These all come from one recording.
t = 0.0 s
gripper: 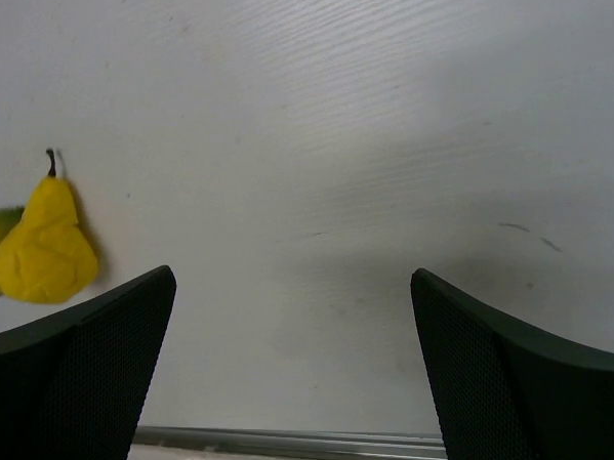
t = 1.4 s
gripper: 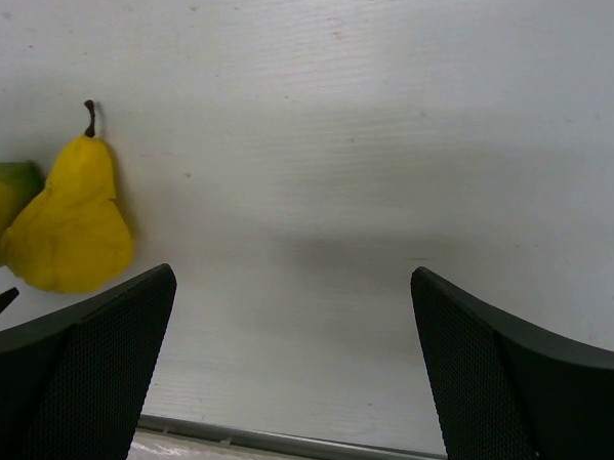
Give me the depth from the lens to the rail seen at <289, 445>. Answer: Approximately 12.4 in.
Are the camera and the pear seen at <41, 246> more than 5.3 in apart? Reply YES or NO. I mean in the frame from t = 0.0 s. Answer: YES
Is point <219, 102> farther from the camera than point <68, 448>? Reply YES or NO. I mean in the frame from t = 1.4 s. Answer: YES
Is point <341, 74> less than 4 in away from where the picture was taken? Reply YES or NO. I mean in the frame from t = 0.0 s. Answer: NO
